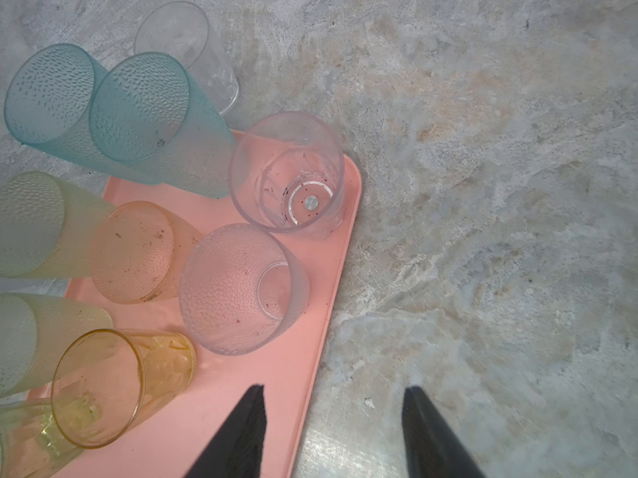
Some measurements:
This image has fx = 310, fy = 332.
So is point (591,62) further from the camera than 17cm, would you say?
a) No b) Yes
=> b
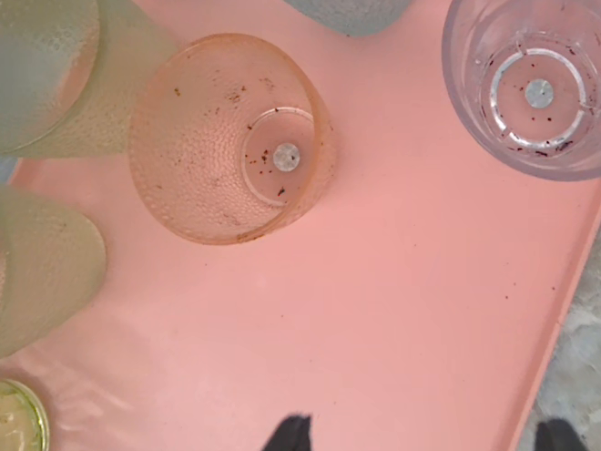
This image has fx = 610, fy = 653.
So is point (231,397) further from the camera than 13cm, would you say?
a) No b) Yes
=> b
